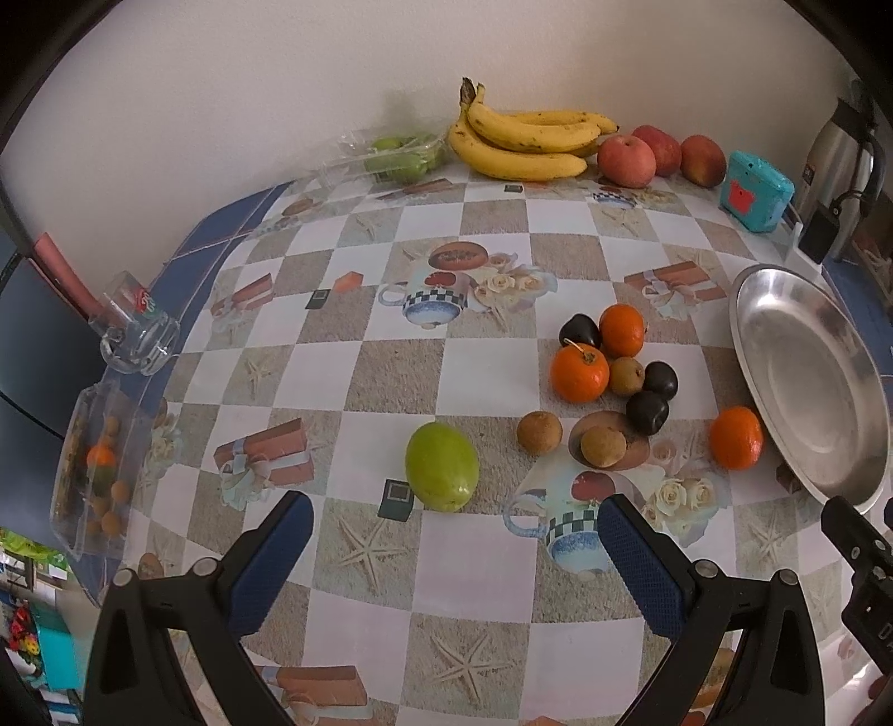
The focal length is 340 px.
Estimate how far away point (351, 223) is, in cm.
33.9
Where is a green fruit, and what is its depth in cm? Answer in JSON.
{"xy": [441, 457], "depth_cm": 17.0}
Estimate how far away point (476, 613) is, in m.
0.158
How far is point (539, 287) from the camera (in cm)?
25.7
